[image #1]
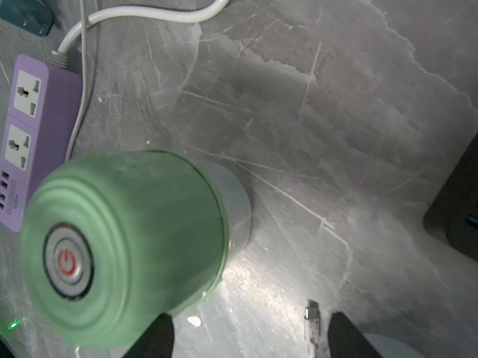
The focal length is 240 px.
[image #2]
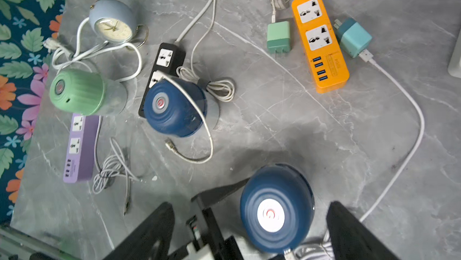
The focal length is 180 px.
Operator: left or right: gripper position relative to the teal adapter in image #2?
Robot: left
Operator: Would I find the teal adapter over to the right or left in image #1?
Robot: left
